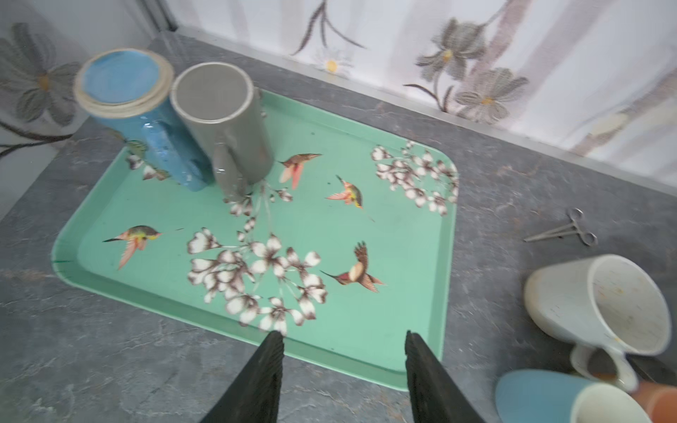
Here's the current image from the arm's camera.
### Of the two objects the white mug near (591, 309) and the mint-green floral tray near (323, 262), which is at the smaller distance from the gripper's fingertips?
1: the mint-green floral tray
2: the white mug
1

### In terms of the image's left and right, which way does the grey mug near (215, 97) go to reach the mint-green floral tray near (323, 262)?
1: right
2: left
1

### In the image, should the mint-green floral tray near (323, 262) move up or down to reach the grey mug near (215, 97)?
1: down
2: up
2

